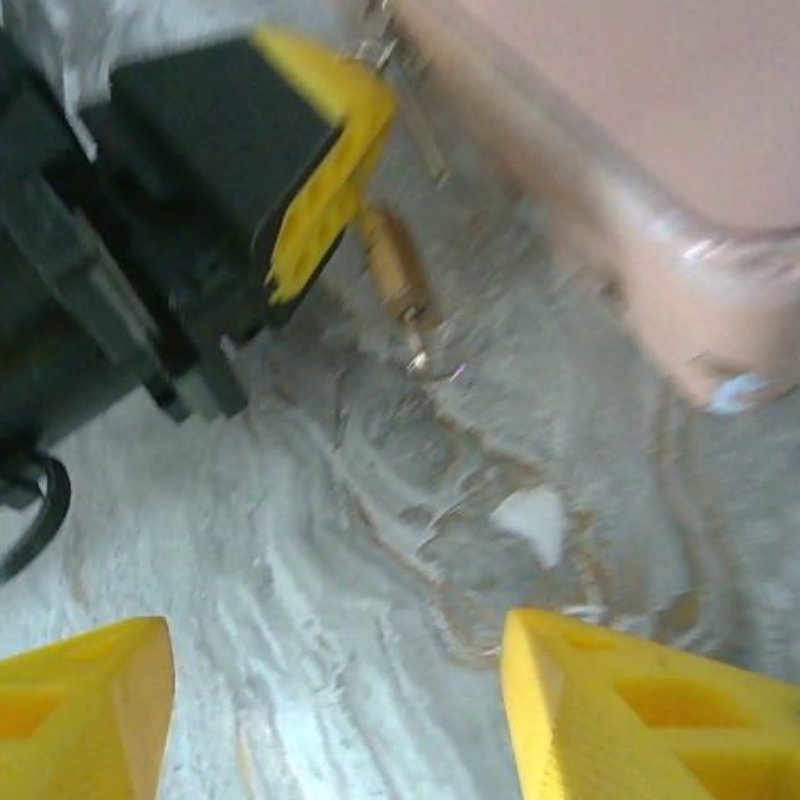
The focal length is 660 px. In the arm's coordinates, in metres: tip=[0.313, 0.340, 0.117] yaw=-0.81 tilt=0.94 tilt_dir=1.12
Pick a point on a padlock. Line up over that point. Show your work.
Padlock: at (391, 270)
Where the gripper would land: (493, 656)
Gap right in the image ≈ -0.005 m
Gap up in the image ≈ 0.092 m
Image right, in the arm's axes = (cos(yaw), sin(yaw)) = (cos(-0.81), sin(-0.81)) = (0.689, -0.724)
Image up, in the arm's axes = (-sin(yaw), cos(yaw)) = (0.724, 0.689)
Move = gap right * image right + gap up * image up = -0.005 * (0.689, -0.724) + 0.092 * (0.724, 0.689) = (0.063, 0.067) m
Target = tip + move = (0.313, 0.340) + (0.063, 0.067) = (0.376, 0.407) m
Length of the move = sqrt(0.063^2 + 0.067^2) = 0.092 m
Lined up before the move (within 0.02 m)? 0.092 >= 0.02, so no
